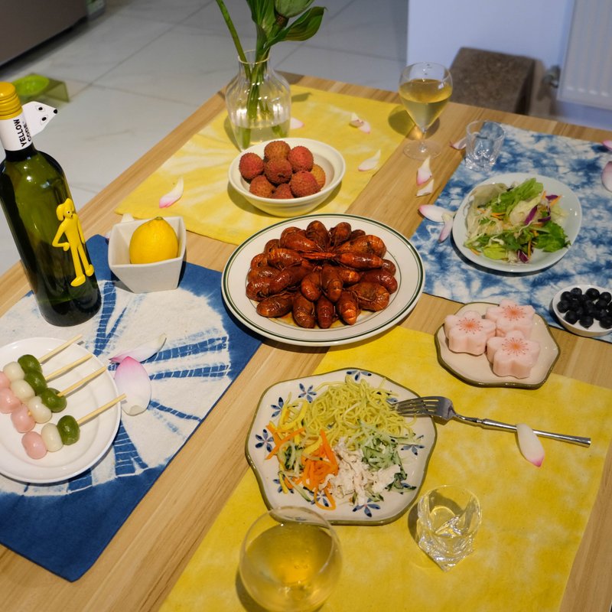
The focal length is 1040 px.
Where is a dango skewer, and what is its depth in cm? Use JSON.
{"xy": [60, 432], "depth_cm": 106.3}
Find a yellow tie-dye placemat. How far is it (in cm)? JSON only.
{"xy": [219, 151], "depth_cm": 153.6}
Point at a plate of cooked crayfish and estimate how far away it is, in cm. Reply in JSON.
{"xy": [323, 280], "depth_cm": 119.0}
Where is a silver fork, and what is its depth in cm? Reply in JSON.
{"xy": [450, 412], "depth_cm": 107.4}
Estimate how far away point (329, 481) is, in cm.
102.0
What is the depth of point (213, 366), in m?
1.157
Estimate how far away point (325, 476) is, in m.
1.020
